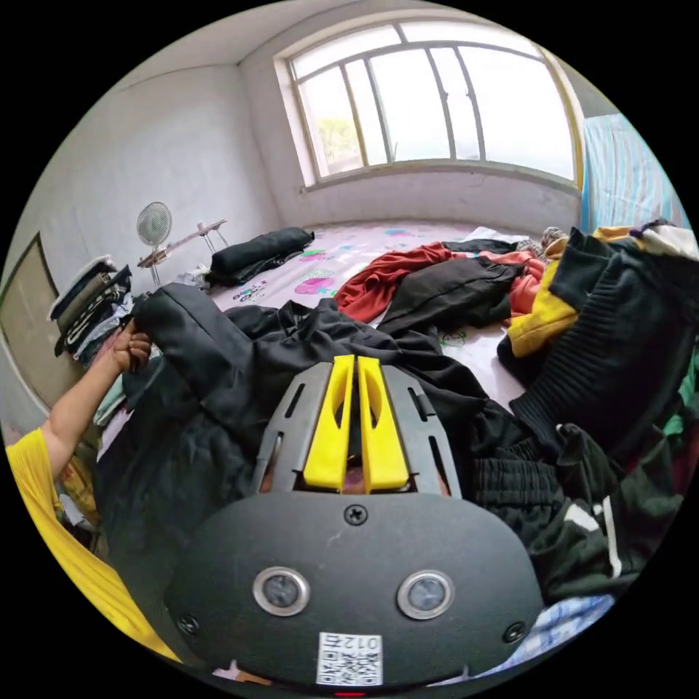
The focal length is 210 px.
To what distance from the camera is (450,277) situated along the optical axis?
44.4 centimetres

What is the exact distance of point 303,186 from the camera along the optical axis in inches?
70.64

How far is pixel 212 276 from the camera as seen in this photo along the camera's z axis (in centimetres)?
104.1

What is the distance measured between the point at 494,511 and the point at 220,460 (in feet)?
1.281

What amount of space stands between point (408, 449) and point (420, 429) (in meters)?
0.011

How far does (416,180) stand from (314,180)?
1217 mm

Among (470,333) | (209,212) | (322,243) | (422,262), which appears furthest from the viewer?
(209,212)

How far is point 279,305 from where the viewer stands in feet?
2.199

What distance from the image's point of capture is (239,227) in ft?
6.229

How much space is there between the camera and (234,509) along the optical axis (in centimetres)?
4.2

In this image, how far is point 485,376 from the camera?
32.4 centimetres

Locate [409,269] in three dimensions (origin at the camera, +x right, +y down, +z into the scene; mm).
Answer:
(178, -247, 547)

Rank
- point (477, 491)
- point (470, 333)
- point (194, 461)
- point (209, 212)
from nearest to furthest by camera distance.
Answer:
point (477, 491) < point (194, 461) < point (470, 333) < point (209, 212)

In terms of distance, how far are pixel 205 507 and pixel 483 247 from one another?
49.16 inches

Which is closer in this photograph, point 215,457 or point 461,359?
point 215,457

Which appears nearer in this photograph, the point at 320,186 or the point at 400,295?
the point at 400,295

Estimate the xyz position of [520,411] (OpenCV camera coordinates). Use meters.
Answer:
(0.272, 0.087, 0.248)

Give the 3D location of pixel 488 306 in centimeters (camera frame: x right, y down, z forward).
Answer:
(31.9, -11.0, 39.6)

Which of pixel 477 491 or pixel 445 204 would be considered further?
pixel 445 204

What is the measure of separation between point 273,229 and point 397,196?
1.615 m

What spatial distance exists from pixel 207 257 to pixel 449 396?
229.8cm

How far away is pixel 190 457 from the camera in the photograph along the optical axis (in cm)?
28.0

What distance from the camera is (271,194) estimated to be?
201.9cm
